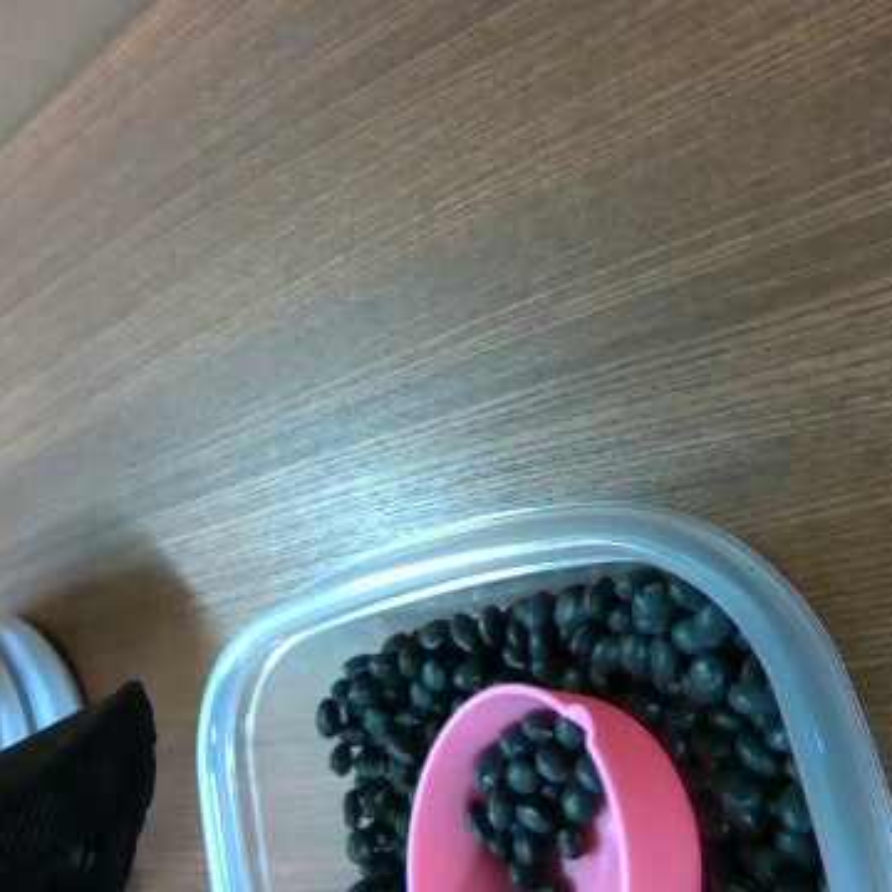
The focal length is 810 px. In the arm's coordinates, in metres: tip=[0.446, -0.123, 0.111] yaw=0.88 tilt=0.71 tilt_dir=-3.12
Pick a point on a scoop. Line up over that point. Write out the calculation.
Scoop: at (642, 853)
Spot straight below the gripper: (734, 647)
Offset right in the image ≈ -0.015 m
Offset up in the image ≈ -0.040 m
Image right, in the arm's axes = (cos(yaw), sin(yaw)) = (cos(0.88), sin(0.88)) = (0.637, 0.771)
Image up, in the arm's axes = (-sin(yaw), cos(yaw)) = (-0.771, 0.637)
Move = offset right × image right + offset up × image up = -0.015 × (0.637, 0.771) + (-0.040) × (-0.771, 0.637) = (0.021, -0.037) m
New position = tip + move = (0.446, -0.123) + (0.021, -0.037) = (0.467, -0.160) m
Length of the move = √(0.021² + (-0.037)²) = 0.043 m
Already lined up (within 0.02 m)? 0.043 ≥ 0.02, so no
